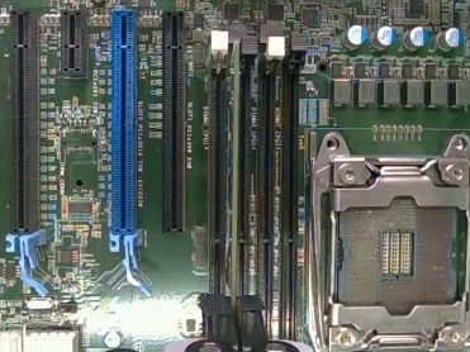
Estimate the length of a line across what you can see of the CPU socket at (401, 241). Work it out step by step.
Physical size ≈ 8.2 cm
Edges: (400, 349), (402, 157)
Size in pixels = √((402 - 400)² + (349 - 157)²) = 192 px
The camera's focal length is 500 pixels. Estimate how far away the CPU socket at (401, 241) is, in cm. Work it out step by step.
Depth = focal length × physical size / size in pixels = 500 × 8.2 / 192 = 21.4 cm
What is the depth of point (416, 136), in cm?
21.4
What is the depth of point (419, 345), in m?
0.21
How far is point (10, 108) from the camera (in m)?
0.21
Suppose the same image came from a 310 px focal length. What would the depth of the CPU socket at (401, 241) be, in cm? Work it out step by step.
Depth = focal length × physical size / size in pixels = 310 × 8.2 / 192 = 13.2 cm
